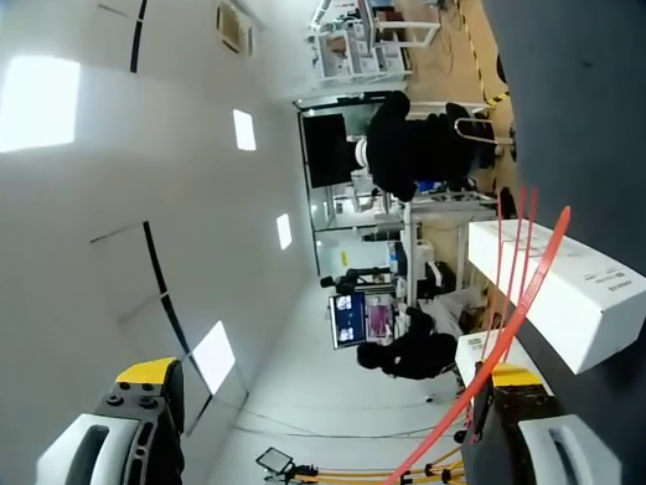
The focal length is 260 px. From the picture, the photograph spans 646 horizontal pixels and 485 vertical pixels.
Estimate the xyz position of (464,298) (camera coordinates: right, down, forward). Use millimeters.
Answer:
(1166, 454, 1901)

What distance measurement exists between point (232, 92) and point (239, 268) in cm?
239.0

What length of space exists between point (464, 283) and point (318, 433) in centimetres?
222.2

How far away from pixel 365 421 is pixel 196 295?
84.64 inches

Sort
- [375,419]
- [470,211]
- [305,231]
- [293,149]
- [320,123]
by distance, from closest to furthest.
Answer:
[470,211] → [320,123] → [375,419] → [293,149] → [305,231]

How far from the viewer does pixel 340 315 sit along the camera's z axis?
2.53 metres

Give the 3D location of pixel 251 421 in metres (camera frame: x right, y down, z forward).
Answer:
(-0.843, 2.040, 2.416)

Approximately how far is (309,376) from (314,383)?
164 mm

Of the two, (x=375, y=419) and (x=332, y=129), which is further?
(x=375, y=419)

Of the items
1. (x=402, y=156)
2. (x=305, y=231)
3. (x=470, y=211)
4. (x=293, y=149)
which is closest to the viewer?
(x=402, y=156)

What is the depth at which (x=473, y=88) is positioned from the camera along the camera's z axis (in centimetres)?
165.1

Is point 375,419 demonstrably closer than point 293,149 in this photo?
Yes

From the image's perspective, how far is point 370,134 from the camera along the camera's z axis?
1.33 metres

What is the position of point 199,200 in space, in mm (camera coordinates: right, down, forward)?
(-1251, -432, 2412)

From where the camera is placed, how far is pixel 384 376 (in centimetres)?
290.5

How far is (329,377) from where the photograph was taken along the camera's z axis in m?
3.07

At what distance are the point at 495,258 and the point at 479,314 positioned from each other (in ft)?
7.22

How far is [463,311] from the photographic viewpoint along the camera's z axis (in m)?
1.90

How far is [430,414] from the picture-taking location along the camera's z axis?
2.14 metres

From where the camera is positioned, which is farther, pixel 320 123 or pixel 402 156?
pixel 320 123

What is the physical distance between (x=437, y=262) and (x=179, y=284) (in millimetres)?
3122

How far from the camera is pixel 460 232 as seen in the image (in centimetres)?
221.8

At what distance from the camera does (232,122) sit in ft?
10.04
